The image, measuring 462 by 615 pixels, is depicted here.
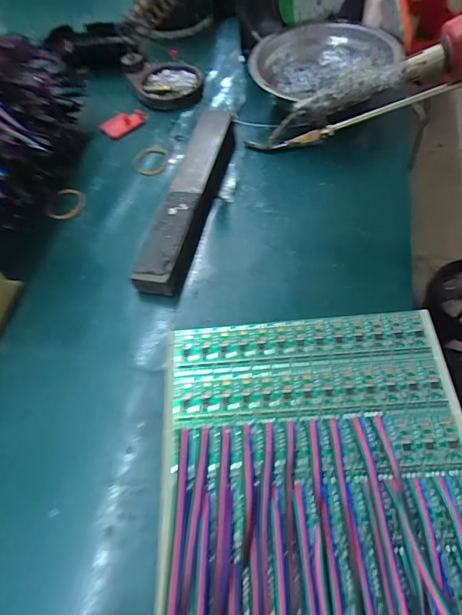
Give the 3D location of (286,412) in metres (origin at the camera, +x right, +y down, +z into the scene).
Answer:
(0.032, 0.061, 0.224)

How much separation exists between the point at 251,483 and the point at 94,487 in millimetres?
88

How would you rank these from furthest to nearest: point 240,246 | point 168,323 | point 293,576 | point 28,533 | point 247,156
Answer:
point 247,156
point 240,246
point 168,323
point 28,533
point 293,576

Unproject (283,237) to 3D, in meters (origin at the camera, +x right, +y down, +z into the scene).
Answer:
(0.040, -0.053, 0.295)

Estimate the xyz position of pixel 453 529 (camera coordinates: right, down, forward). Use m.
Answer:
(0.109, 0.108, 0.189)

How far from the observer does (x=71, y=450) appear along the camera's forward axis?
227mm

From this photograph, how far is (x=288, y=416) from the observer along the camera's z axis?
0.223 meters

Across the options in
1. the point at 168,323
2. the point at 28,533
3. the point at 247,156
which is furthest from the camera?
the point at 247,156

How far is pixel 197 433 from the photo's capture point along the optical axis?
22.4 cm

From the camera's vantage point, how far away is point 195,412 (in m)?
0.230

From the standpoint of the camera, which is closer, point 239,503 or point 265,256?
point 239,503

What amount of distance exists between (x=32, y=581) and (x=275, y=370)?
0.167 metres

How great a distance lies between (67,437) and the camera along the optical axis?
9.10 inches

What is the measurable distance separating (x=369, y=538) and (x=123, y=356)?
0.173m

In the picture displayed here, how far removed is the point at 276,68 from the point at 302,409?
1.062 feet

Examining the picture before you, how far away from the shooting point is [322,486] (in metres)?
0.203

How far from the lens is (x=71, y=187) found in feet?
1.135

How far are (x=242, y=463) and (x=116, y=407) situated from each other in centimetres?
8.3

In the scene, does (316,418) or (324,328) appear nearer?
(316,418)

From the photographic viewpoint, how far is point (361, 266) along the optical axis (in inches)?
10.92

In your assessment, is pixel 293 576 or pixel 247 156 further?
pixel 247 156

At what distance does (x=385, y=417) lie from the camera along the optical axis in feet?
0.714

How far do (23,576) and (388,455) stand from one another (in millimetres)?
198
